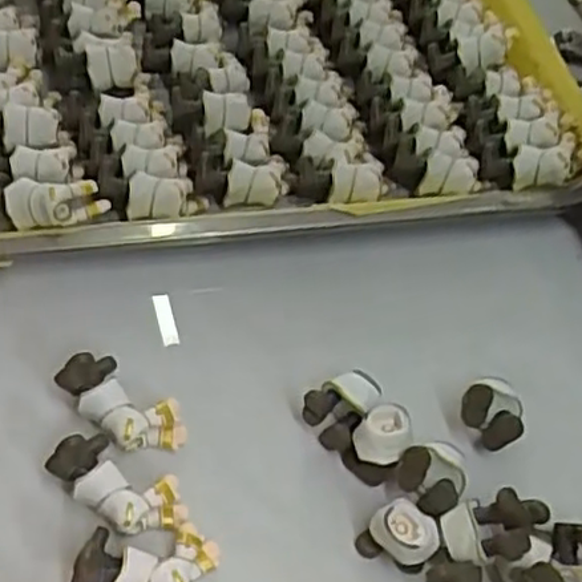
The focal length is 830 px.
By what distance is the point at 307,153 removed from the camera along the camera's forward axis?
1.297 feet

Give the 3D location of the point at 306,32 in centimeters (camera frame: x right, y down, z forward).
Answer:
(0.7, -13.9, 46.2)

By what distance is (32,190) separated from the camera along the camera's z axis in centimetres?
34.9

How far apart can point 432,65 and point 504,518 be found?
0.247 m

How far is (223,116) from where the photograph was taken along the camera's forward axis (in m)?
0.401

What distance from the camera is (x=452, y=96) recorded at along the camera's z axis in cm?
43.3

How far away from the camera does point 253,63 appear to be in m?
0.436

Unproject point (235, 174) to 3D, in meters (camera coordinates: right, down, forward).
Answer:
(-0.025, -0.052, 0.381)

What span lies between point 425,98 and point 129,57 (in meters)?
0.149

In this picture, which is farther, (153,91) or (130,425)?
(153,91)

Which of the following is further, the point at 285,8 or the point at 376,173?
the point at 285,8

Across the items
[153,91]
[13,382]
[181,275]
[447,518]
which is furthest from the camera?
[153,91]

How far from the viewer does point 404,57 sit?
1.469ft

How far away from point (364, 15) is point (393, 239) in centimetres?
14.7

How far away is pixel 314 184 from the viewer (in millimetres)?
387

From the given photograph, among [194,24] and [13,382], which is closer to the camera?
[13,382]

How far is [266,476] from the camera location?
322mm

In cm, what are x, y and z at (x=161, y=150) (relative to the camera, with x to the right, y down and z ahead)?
(-6.0, -6.4, 38.4)

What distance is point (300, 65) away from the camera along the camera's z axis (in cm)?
43.2

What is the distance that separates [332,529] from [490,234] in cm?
16.5

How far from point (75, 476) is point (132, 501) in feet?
0.073

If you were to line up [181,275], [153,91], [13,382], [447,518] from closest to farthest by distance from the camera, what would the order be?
[447,518] → [13,382] → [181,275] → [153,91]

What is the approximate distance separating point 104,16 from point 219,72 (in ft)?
0.234
